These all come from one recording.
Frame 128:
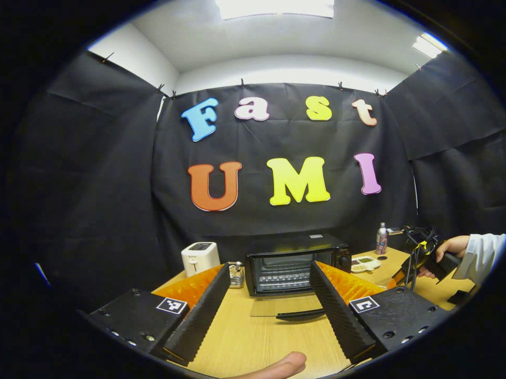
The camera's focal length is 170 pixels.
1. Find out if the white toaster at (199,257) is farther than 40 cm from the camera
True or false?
true
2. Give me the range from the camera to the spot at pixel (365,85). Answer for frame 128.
~99.8 cm
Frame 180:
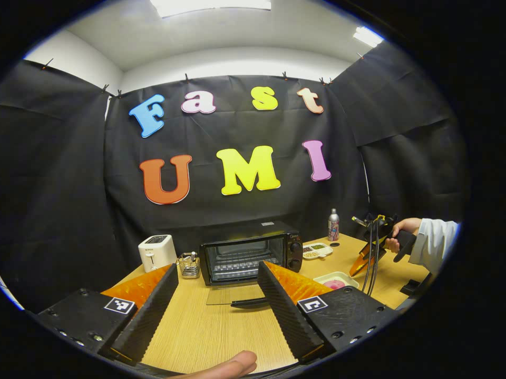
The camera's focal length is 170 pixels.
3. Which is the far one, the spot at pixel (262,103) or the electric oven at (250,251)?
the spot at pixel (262,103)
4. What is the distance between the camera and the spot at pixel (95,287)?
~41.6 cm
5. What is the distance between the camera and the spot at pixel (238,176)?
~93.8 cm
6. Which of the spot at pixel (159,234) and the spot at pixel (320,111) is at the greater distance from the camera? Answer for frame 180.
the spot at pixel (320,111)
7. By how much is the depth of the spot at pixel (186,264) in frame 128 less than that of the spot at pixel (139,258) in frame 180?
19.5 cm
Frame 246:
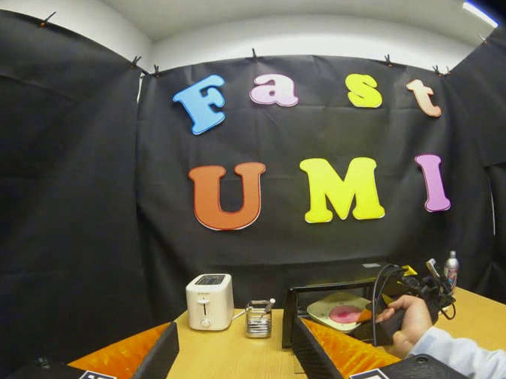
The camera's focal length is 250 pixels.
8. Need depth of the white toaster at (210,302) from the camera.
~59.2 cm
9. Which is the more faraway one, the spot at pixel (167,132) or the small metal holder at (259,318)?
the spot at pixel (167,132)
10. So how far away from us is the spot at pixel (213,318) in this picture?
~58.2 cm
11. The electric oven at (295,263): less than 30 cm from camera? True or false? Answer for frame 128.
false
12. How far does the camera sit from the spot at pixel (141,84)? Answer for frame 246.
~108.0 cm
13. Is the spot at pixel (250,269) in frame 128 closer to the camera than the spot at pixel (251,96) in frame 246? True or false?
true
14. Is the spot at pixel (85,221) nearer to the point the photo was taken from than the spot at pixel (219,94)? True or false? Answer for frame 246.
true
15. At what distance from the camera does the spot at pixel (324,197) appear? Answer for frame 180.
~99.9 cm
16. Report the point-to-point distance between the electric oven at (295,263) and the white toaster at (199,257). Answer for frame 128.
~38.5 cm
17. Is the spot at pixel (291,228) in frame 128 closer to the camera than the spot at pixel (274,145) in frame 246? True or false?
true
